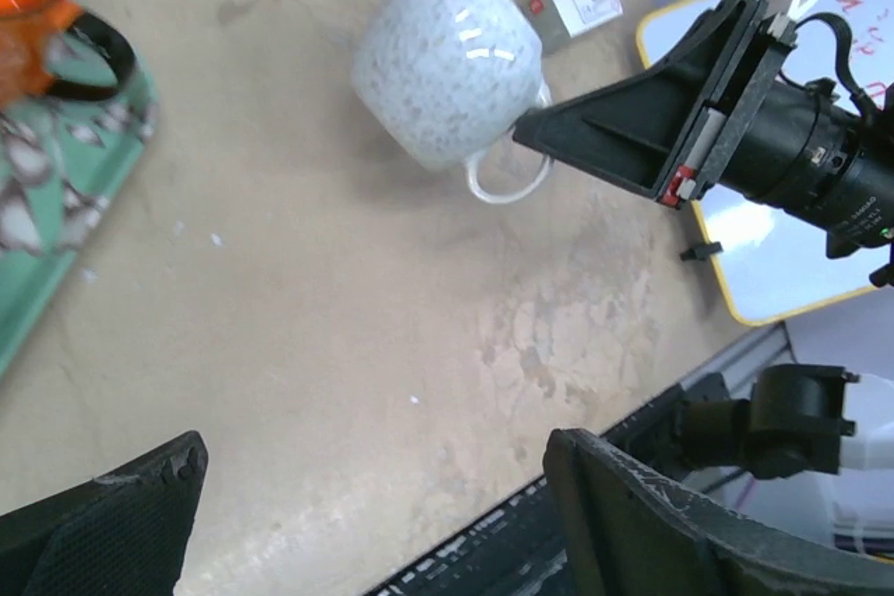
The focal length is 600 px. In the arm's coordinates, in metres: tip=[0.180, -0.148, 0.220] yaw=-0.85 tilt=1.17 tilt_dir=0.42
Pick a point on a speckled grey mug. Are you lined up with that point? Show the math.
Speckled grey mug: at (449, 83)
Spot straight below the gripper: (174, 467)
Error right in the image ≈ 0.074 m
Error up in the image ≈ 0.177 m
Image right, in the arm's axes = (cos(yaw), sin(yaw)) = (cos(-0.85), sin(-0.85)) = (0.660, -0.751)
Image up, in the arm's axes = (-sin(yaw), cos(yaw)) = (0.751, 0.660)
Move = error right × image right + error up × image up = 0.074 × (0.660, -0.751) + 0.177 × (0.751, 0.660) = (0.182, 0.061) m
Target = tip + move = (0.180, -0.148) + (0.182, 0.061) = (0.362, -0.087) m
Length of the move = √(0.182² + 0.061²) = 0.192 m
Lined up (within 0.02 m)? 0.192 ≥ 0.02, so no
